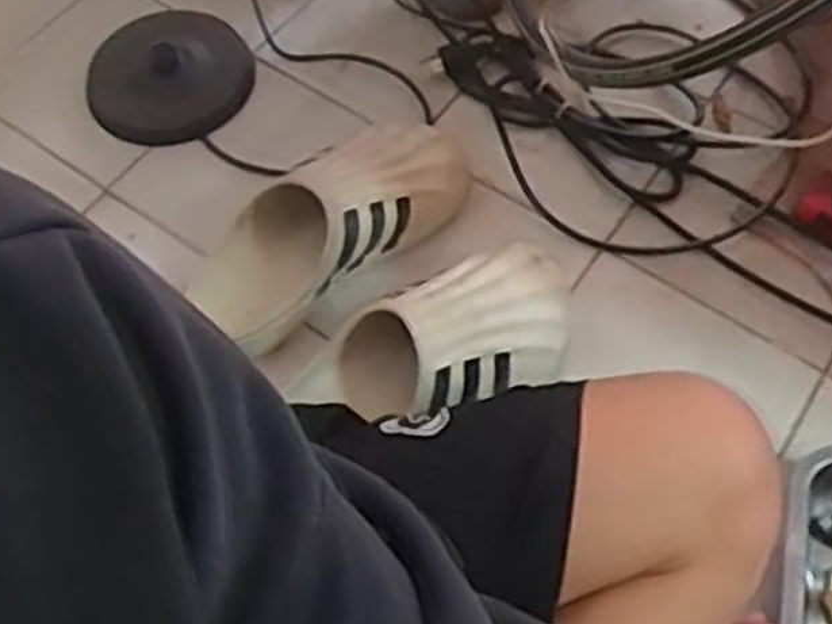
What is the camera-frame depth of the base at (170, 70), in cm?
97.7
